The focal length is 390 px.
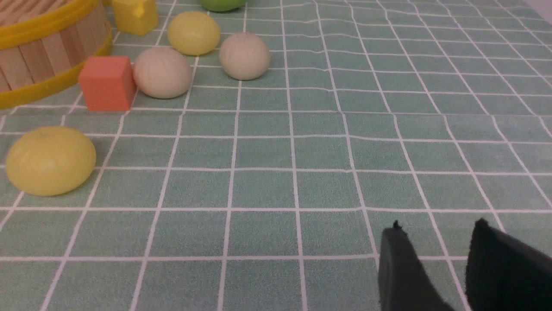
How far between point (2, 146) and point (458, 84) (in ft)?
1.396

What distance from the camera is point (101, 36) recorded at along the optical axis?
40.2 centimetres

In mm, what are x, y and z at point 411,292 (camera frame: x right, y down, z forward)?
(26, 27, 81)

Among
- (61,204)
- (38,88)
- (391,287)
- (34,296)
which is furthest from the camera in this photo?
(38,88)

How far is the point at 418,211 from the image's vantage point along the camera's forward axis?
28.5 cm

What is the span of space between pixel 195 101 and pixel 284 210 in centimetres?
15.3

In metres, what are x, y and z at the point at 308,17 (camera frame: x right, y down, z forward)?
(0.031, -0.190, 0.516)

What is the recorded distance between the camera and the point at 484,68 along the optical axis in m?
0.443

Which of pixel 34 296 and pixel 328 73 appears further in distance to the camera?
pixel 328 73

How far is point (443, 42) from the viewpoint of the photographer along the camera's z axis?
485 millimetres

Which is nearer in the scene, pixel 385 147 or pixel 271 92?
pixel 385 147

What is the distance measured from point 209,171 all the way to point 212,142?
0.035 metres

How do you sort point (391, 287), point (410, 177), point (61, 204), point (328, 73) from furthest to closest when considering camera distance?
point (328, 73) → point (410, 177) → point (61, 204) → point (391, 287)

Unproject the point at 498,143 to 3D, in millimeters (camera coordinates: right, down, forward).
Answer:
(189, -17, 347)

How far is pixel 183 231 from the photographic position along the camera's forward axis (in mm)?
261

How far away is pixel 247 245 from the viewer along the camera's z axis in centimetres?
25.6

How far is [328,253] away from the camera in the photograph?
10.02 inches

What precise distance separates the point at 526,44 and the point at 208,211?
0.454 meters

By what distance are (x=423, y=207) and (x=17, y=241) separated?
275 mm

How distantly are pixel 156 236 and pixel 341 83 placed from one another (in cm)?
24.2

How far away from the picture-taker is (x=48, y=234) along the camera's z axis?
0.255 m

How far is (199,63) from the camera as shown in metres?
0.419

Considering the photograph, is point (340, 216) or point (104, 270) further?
point (340, 216)
